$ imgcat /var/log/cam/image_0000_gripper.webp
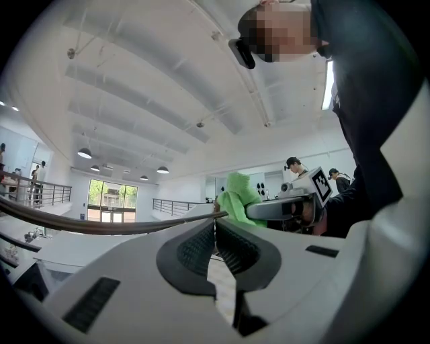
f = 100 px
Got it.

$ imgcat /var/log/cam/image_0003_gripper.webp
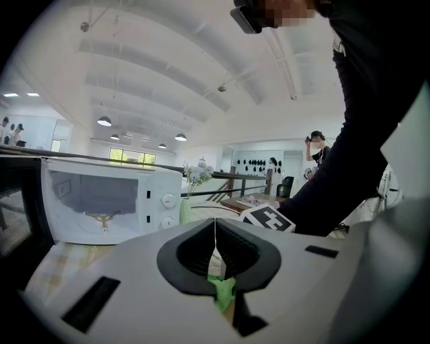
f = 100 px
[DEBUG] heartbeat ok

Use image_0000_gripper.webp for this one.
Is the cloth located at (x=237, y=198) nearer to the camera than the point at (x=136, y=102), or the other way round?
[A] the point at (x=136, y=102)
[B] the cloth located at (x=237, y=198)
B
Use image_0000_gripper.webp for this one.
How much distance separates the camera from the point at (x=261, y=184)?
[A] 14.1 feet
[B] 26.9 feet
A
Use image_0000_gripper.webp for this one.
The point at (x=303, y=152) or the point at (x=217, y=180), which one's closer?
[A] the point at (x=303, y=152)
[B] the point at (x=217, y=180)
A
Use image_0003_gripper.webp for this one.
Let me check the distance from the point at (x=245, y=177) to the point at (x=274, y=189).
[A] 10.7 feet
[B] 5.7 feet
A
